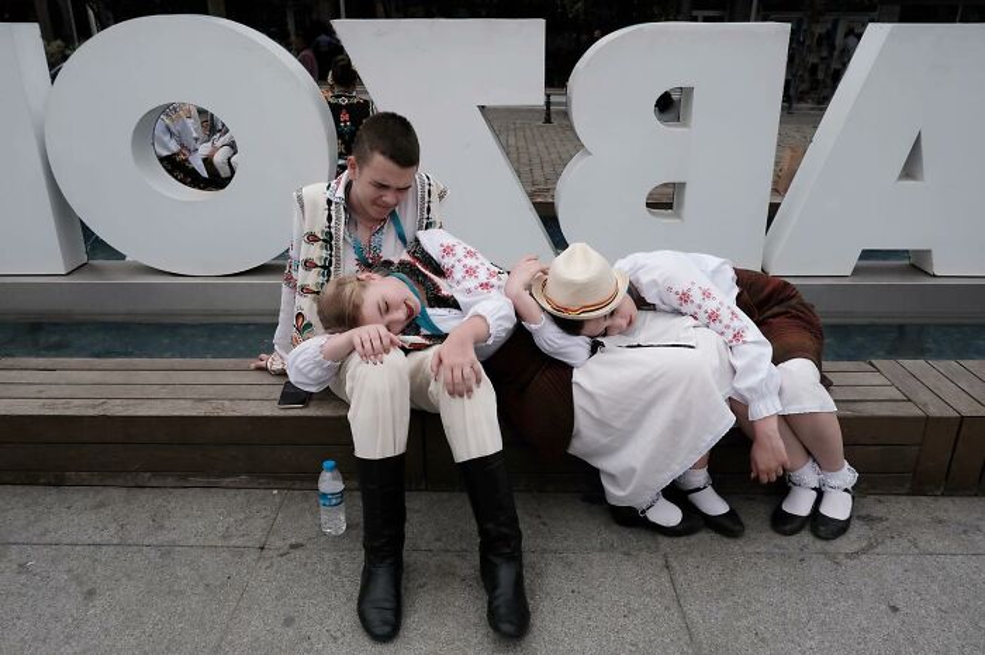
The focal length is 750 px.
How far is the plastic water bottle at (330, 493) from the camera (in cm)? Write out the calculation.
Edge pixels: (330, 459), (334, 536)
Real span ≈ 27.9 cm
Span in the image = √((334 − 330)² + (536 − 459)²) = 77 px
Distance = focal length × real span / span in the image = 750 × 27.9 / 77 = 271.8 cm
